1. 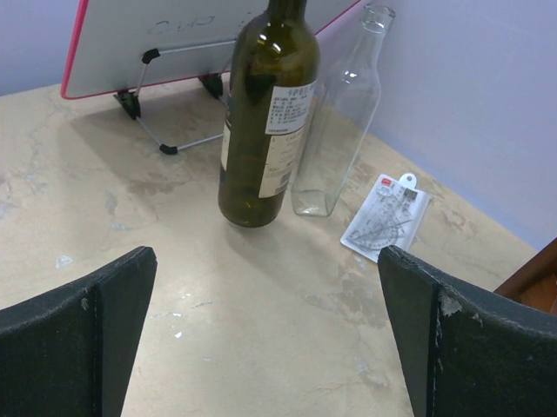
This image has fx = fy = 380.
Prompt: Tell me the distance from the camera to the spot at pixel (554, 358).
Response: about 0.059 m

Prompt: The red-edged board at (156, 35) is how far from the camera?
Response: about 0.444 m

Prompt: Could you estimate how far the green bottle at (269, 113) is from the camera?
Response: about 0.326 m

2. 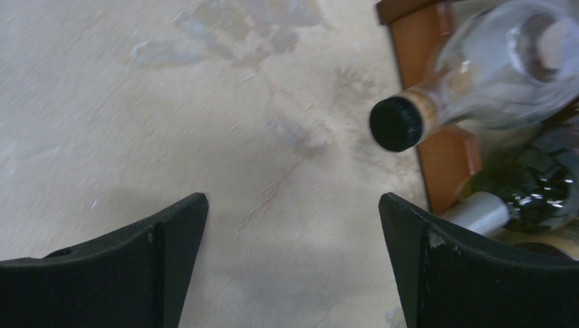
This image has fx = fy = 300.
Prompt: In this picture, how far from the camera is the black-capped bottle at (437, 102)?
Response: about 0.158 m

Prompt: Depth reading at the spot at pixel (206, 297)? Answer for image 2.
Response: about 0.157 m

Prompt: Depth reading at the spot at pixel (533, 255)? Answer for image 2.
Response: about 0.074 m

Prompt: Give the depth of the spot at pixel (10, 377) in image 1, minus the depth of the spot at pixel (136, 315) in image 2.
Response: -0.020 m

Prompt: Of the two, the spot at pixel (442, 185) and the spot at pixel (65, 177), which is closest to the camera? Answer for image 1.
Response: the spot at pixel (65, 177)

